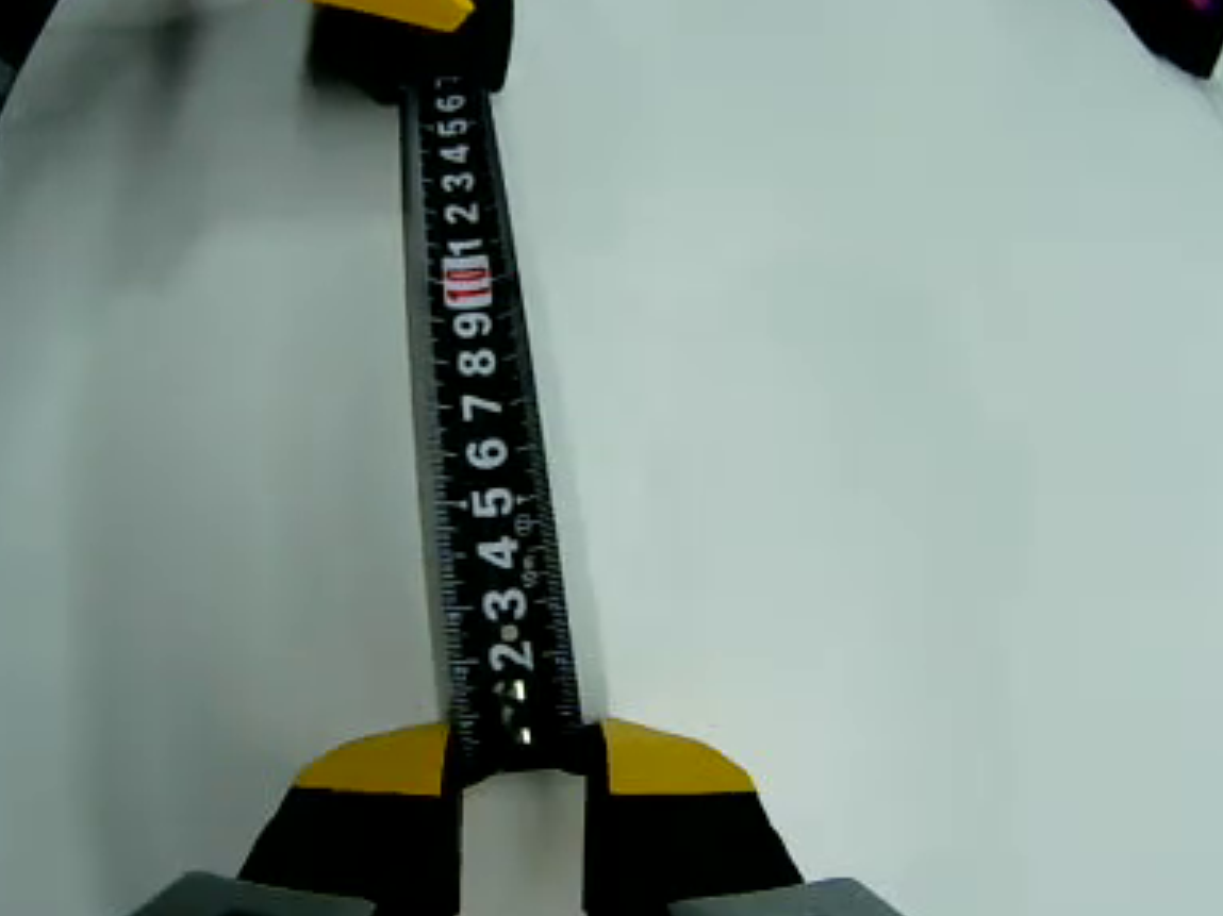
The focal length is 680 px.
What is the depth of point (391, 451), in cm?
14.9
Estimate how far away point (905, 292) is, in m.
0.159
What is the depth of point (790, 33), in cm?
19.5
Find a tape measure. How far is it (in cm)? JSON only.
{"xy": [493, 540], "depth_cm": 11.9}
